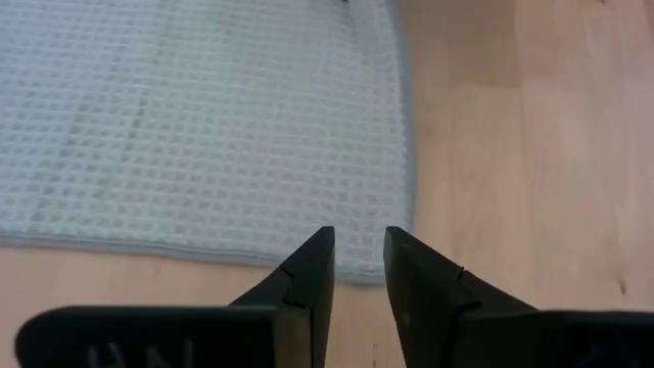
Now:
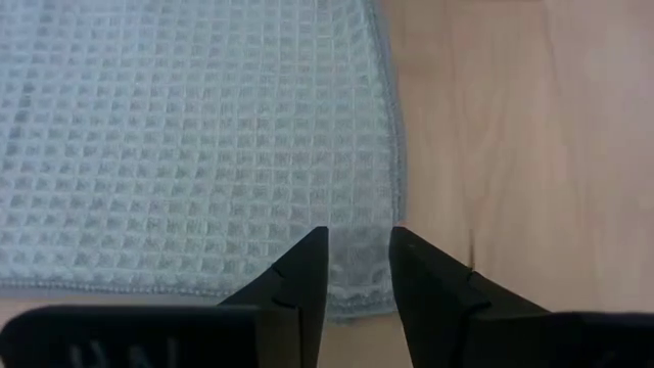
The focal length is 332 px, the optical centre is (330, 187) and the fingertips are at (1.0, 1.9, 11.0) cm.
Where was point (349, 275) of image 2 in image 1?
[375, 253]
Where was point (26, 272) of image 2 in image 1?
[137, 235]
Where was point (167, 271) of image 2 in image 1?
[243, 241]
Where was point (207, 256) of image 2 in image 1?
[273, 233]
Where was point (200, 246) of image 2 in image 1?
[269, 226]
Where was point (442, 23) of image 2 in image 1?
[449, 96]
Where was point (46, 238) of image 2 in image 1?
[152, 213]
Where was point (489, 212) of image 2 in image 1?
[471, 237]
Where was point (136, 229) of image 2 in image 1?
[220, 210]
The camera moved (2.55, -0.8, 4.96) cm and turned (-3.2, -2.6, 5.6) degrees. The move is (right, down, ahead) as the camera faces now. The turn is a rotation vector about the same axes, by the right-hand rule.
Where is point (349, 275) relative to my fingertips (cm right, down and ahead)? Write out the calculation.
Same point in image 1: (375, 253)
Lens distortion: small
Without the rotation = (375, 253) rotated by (3.2, 2.6, -5.6) degrees = (395, 229)
Disparity in x = 395 − 349 = 46 px
Pixels from centre = 395 − 330 = 65 px
Depth = (focal length × move right − pixels from centre × move ahead) / disparity = (332 × 2.55 − 65 × 4.96) / 46 = (846.6 − 322.4) / 46 = 524.2 / 46 = 11.4 cm
Right of the camera = (x − centre x) × depth / focal length = (349 − 330) × 11.4 / 332 = 0.7 cm
Down from the camera = (y − centre y) × depth / focal length = (275 − 187) × 11.4 / 332 = 3.0 cm
From the fingertips = (right, down, depth) − fingertips = (0.7, 3.0, 11.4) − (1.0, 1.9, 11.0) = (-0.3, 1.1, 0.4) cm
Is that point where the fingertips would close? maybe
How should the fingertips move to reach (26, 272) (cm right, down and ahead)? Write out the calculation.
Same point in image 1: (137, 235)
Lens distortion: small
Without the rotation = (137, 235) rotated by (3.2, 2.6, -5.6) degrees = (163, 233)
Disparity in x = 163 − 26 = 137 px
Pixels from centre = 163 − 330 = -167 px
Depth = (focal length × move right − pixels from centre × move ahead) / disparity = (332 × 2.55 − (-167) × 4.96) / 137 = (846.6 − (-828.32)) / 137 = 1674.92 / 137 = 12.2 cm
Right of the camera = (x − centre x) × depth / focal length = (26 − 330) × 12.2 / 332 = -11.2 cm
Down from the camera = (y − centre y) × depth / focal length = (272 − 187) × 12.2 / 332 = 3.1 cm
From the fingertips = (right, down, depth) − fingertips = (-11.2, 3.1, 12.2) − (1.0, 1.9, 11.0) = (-12.2, 1.2, 1.2) cm
Is that point where the fingertips would close? no
